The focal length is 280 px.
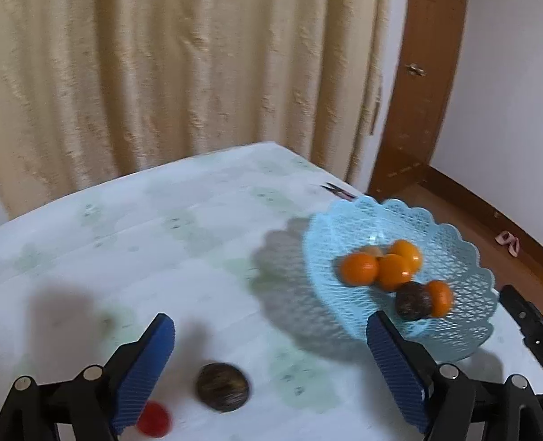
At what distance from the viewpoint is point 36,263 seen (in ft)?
0.852

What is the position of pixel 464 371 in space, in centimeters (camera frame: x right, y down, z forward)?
(19.5, 14.6, 19.5)

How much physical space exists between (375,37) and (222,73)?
539 mm

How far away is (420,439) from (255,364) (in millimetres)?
160

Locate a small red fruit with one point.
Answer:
(154, 420)

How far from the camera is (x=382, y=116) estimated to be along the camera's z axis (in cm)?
131.8

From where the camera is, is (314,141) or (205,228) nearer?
(205,228)

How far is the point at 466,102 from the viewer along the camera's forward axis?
1.691 meters

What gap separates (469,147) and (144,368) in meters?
2.518

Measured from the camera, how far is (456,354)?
0.167m

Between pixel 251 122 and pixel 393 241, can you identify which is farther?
pixel 251 122

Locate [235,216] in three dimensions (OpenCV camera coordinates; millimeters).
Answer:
(-48, -6, 364)

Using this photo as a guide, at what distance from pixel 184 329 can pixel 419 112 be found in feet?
6.259

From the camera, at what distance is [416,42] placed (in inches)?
45.31

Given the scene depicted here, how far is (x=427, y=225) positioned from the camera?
1.017 ft

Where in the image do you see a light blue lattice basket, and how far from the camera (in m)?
[453,249], 0.282 m

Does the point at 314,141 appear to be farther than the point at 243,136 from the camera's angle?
Yes

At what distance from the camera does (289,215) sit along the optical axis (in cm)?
37.6

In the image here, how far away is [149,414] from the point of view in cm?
14.3
